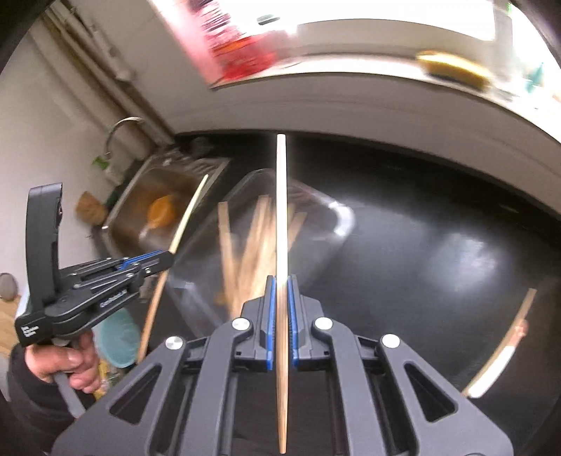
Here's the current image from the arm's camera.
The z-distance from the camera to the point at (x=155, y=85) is 43cm.
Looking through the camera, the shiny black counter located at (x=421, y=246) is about 26cm away.
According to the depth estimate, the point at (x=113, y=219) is 62cm from the camera.
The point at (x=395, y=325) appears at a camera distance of 23cm.
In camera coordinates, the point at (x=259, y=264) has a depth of 32cm.
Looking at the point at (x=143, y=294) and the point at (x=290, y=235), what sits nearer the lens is the point at (x=290, y=235).
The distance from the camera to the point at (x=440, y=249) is 25cm.
